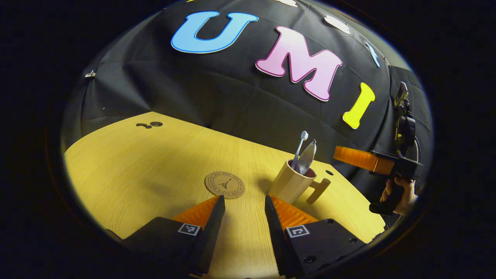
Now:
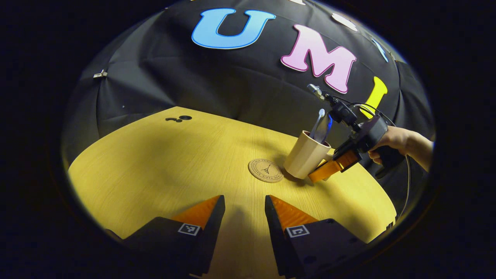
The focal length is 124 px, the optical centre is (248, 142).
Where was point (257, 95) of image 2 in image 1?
[230, 102]
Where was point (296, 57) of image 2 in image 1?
[273, 62]
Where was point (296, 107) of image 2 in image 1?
[271, 115]
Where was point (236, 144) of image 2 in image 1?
[198, 154]
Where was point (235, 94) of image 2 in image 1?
[206, 101]
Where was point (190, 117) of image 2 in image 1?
[161, 124]
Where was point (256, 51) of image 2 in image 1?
[231, 55]
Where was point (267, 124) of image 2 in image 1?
[240, 133]
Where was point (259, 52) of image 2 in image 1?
[234, 56]
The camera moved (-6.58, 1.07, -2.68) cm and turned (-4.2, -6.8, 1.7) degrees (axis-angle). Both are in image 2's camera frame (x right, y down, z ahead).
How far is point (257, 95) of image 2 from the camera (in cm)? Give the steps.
In image 1: (230, 102)
Lens distortion: too large to triangulate
Depth ≈ 50.3 cm
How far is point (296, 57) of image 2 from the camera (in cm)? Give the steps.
In image 1: (273, 62)
Lens distortion: too large to triangulate
Depth ≈ 35.7 cm
